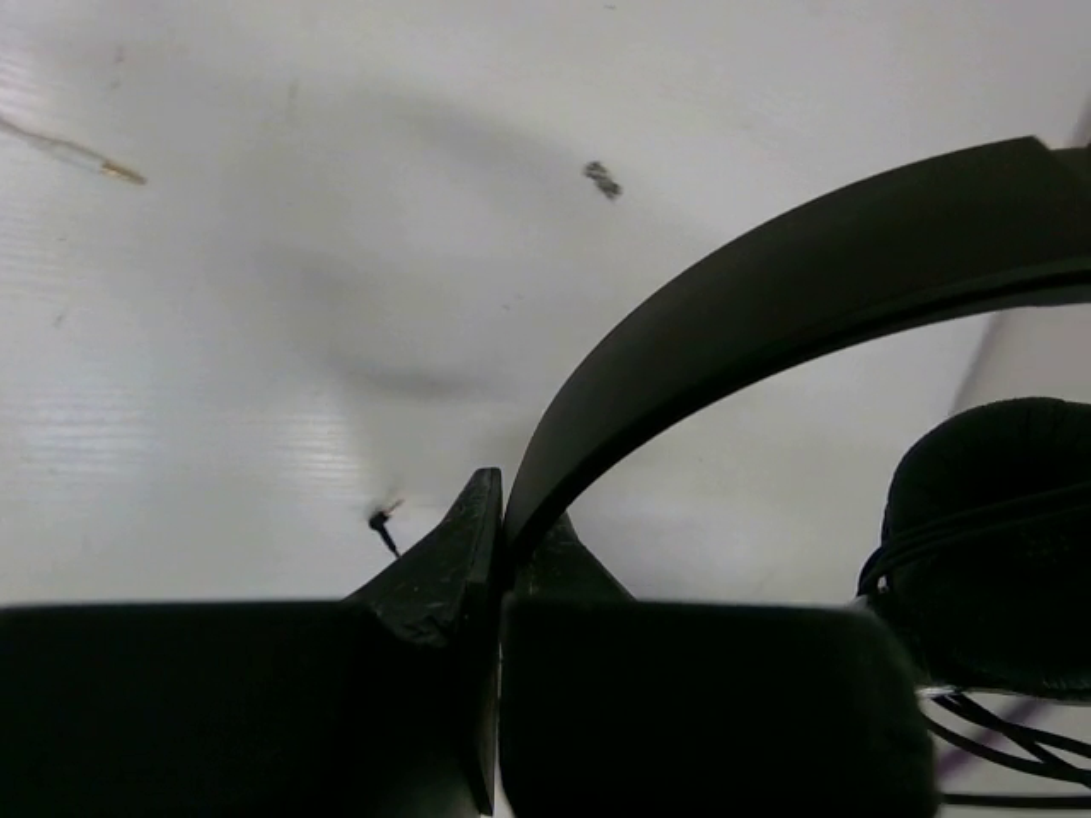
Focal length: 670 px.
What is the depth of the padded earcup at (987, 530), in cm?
16.1
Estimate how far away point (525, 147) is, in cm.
35.4
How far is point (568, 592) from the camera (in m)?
0.083
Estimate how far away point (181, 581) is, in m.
0.346
